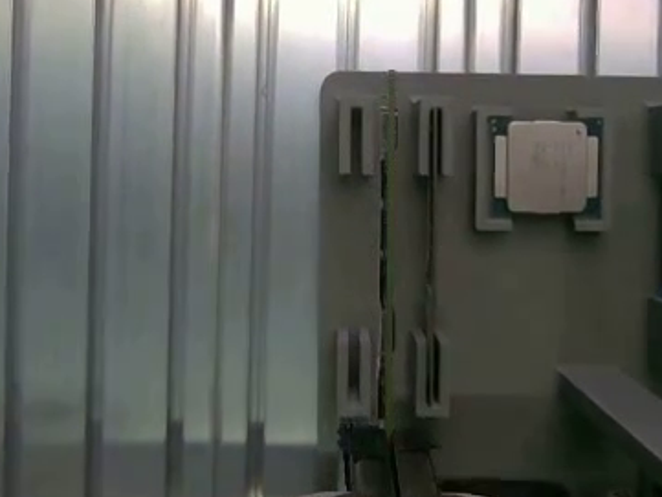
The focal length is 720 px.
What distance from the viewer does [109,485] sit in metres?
0.369

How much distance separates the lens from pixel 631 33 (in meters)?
0.346

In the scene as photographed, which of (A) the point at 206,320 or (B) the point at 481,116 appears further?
(A) the point at 206,320

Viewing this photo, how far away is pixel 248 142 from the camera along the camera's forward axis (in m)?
0.352

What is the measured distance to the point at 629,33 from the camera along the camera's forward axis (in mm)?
346

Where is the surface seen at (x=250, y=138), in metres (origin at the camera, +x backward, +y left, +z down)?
(-0.352, 0.039, -0.054)

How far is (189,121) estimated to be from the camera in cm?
35.2

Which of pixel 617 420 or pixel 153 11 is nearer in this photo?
pixel 617 420

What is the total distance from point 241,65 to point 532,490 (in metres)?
0.239

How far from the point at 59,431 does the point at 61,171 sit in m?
0.128

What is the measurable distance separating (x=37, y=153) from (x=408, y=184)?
180 millimetres

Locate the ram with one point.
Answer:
(391, 265)

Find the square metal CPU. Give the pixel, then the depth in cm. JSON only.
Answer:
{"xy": [547, 167], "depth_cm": 33.2}

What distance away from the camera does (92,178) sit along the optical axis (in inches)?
13.92

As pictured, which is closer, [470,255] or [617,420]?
[617,420]

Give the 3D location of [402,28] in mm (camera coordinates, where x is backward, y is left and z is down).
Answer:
(-346, -35, -108)

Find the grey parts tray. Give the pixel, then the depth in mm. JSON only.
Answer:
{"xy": [519, 340], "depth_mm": 354}

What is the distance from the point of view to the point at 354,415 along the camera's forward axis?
1.102 ft

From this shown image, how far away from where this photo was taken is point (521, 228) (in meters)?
0.347

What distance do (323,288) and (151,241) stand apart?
0.087 meters
